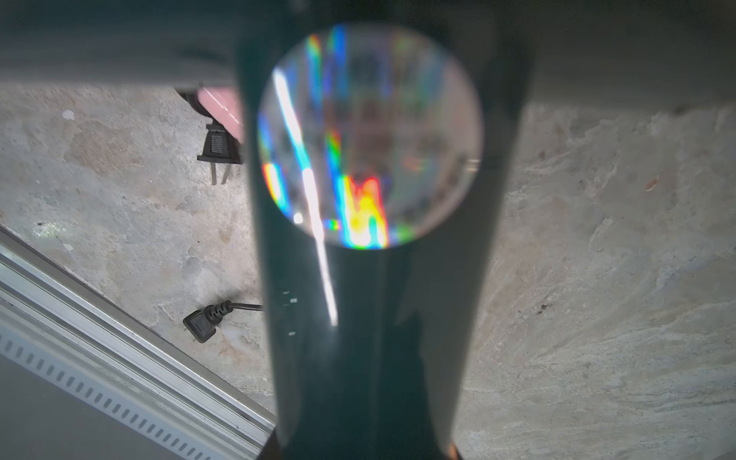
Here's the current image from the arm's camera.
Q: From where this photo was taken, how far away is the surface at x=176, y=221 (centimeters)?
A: 22.5 cm
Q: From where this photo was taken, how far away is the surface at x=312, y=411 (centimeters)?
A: 6.6 cm
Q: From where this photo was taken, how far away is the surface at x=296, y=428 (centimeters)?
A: 6.6 cm
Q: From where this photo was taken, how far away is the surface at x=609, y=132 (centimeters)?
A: 18.6 cm
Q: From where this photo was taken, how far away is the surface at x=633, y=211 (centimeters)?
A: 20.5 cm
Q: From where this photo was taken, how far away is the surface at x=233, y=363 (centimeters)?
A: 27.9 cm
